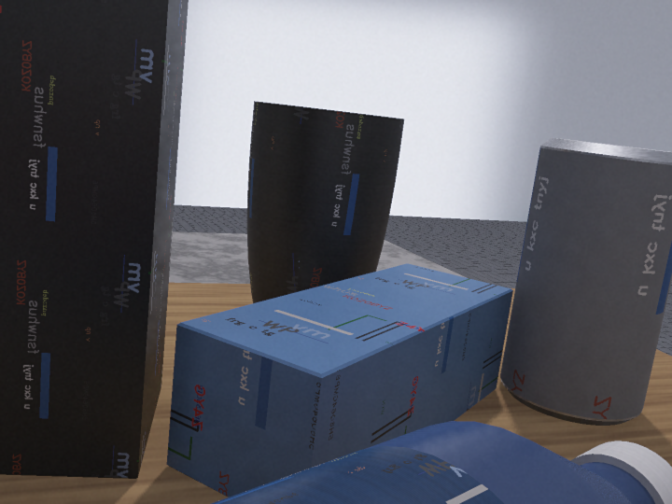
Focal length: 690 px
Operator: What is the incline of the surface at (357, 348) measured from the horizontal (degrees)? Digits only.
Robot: 0
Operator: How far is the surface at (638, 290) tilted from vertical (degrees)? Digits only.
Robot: 0
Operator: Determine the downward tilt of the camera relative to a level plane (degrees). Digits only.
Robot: 12
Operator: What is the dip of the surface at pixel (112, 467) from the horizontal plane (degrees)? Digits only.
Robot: 90
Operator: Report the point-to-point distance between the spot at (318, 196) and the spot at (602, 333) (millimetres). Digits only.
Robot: 145
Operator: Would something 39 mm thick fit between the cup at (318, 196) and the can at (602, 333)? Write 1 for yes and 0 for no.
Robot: 1
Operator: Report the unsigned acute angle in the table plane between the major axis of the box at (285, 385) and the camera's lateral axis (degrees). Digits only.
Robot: 57
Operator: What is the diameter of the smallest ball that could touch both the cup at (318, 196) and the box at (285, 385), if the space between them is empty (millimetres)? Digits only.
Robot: 22
